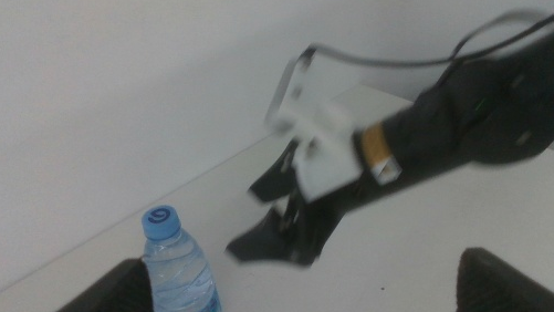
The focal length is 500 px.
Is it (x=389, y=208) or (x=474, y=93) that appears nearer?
(x=474, y=93)

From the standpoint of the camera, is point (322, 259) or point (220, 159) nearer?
point (322, 259)

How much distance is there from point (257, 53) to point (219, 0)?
10.4cm

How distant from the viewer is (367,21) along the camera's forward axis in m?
0.873

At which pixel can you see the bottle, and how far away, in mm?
(181,287), 461 mm

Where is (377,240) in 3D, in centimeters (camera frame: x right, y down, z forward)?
(12.3, 10.4, 60.7)

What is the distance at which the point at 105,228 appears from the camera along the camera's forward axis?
0.696 m

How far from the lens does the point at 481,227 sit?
0.599 metres

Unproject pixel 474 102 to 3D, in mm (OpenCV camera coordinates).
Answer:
(119, -32, 297)

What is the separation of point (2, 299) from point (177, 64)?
0.359 metres

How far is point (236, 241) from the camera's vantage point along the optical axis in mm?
400

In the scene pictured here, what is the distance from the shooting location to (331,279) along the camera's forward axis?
570mm

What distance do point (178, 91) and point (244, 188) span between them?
6.49 inches

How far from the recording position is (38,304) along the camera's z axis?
60.7 centimetres

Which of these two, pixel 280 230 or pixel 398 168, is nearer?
pixel 398 168

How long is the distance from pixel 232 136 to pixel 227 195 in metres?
0.105

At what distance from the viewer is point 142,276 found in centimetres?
10.7

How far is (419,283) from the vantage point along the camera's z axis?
1.794 ft
